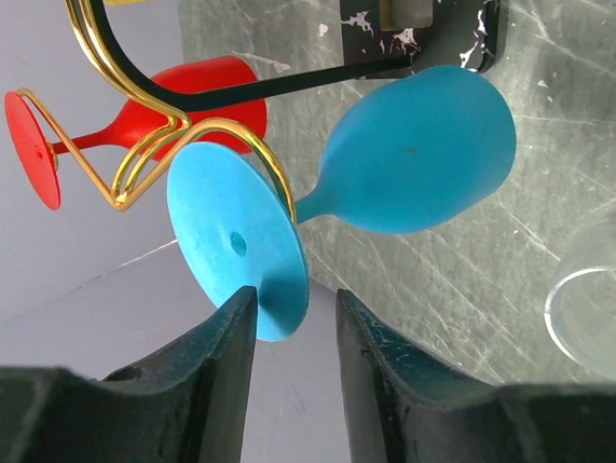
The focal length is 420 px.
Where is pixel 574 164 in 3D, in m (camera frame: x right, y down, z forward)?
(0.205, -0.051, 0.328)

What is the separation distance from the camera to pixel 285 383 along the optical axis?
49.7 cm

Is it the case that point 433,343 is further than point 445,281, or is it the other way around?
point 445,281

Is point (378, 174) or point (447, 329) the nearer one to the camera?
point (447, 329)

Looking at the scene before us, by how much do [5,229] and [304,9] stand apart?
0.456m

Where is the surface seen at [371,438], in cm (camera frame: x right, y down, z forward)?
(1.3, 4.2, 8.5)

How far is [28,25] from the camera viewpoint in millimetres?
474

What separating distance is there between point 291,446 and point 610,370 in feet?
1.083

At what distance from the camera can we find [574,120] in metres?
0.317

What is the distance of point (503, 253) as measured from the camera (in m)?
0.395

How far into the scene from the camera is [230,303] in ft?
0.410

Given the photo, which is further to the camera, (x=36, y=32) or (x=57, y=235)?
(x=57, y=235)

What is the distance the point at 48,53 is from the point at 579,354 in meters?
0.596

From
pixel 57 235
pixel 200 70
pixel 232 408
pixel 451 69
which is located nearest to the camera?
pixel 232 408

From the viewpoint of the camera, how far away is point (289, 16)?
0.462m

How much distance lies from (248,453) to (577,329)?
0.344 metres

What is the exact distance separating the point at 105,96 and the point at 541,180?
20.96 inches

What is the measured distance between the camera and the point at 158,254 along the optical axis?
71.2 centimetres

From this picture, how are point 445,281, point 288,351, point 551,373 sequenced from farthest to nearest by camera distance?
1. point 288,351
2. point 445,281
3. point 551,373

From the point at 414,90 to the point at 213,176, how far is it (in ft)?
0.385

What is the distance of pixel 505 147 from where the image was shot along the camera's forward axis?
0.221m

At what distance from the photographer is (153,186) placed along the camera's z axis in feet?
2.215

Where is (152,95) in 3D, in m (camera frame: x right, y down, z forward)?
(-0.077, -0.067, 0.208)
